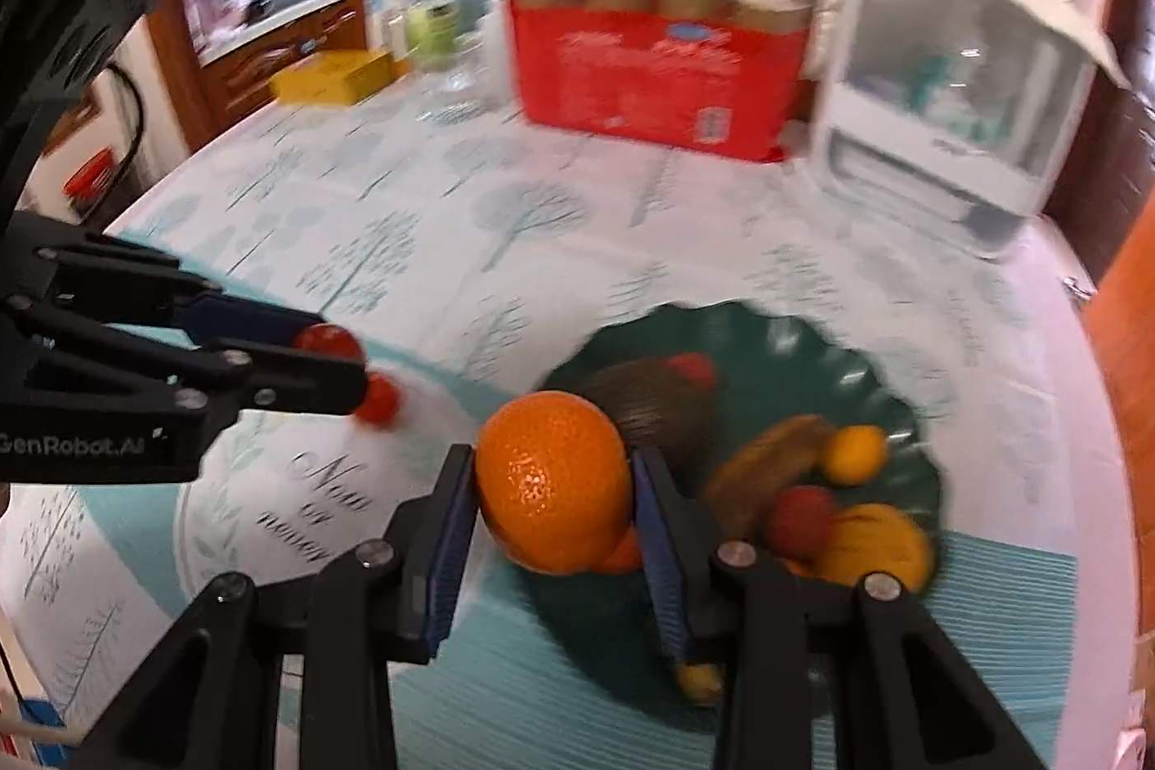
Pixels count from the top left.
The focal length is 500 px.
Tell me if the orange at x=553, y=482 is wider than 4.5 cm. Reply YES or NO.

NO

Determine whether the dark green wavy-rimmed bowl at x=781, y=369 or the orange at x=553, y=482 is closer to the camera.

orange

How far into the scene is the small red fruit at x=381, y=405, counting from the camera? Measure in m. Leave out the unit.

0.261

